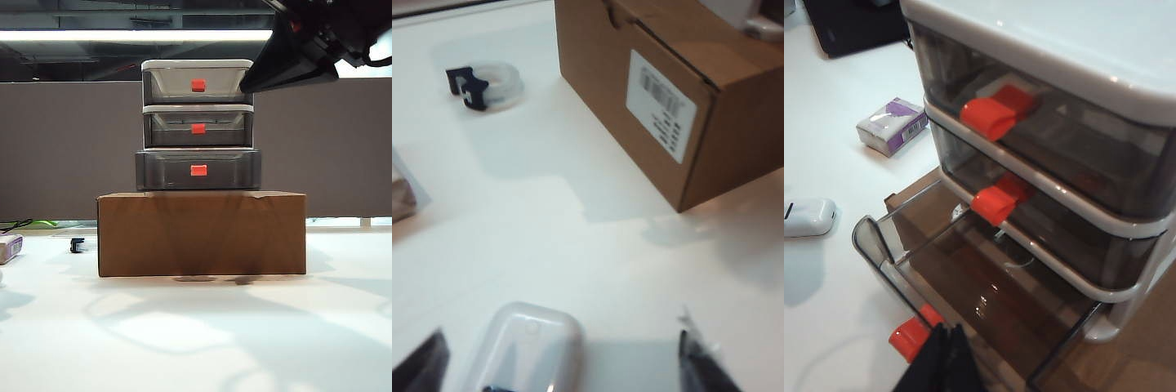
Question: Give me the side offset to the earphone case near <526, 352>, measured from the fingertips. Roughly is fine. Reply in plain English.
Answer: Should be 2 cm left.

Question: How much approach distance remains between the fingertips and the earphone case near <526, 352>? Roughly is fine. Reply in plain English.
Answer: Approx. 4 cm.

